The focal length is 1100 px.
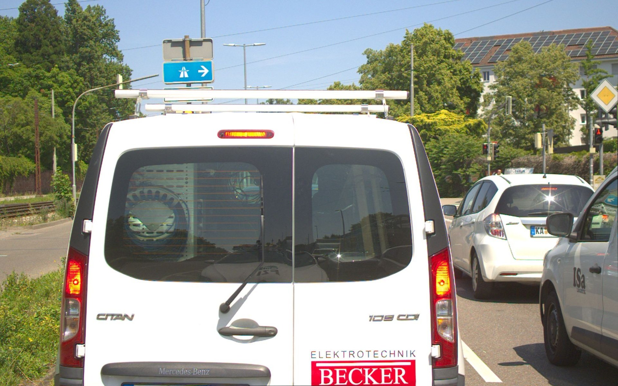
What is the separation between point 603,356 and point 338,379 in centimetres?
398

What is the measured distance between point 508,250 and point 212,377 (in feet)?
28.7

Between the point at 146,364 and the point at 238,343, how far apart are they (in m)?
0.38

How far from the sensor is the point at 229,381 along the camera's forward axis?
4.34m

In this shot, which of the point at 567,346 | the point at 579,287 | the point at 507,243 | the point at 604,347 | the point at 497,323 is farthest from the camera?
the point at 507,243

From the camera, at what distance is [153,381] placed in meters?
4.33

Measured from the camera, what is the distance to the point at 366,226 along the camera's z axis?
4787 millimetres

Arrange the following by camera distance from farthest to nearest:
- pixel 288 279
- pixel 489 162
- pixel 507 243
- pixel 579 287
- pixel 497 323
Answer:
pixel 489 162 → pixel 507 243 → pixel 497 323 → pixel 579 287 → pixel 288 279

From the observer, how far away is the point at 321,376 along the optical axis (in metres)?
4.40

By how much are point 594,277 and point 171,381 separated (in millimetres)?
4191

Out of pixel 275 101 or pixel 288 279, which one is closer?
pixel 288 279

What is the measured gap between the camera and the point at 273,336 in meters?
4.38

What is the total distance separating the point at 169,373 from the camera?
4.42 meters

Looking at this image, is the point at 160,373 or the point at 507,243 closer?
the point at 160,373

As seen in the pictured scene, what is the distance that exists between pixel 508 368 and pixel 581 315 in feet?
3.08

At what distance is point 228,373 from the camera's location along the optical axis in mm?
4365

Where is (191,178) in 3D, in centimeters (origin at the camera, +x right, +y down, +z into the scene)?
(-50, -5, 482)

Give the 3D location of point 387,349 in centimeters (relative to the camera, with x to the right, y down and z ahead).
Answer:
(32, 64, 444)

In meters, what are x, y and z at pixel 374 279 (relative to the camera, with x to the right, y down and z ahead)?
(0.27, 0.36, 4.39)

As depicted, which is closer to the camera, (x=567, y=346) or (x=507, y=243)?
(x=567, y=346)

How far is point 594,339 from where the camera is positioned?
7683 mm

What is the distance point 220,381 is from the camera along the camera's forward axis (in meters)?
4.34

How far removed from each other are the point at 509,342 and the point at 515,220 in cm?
287
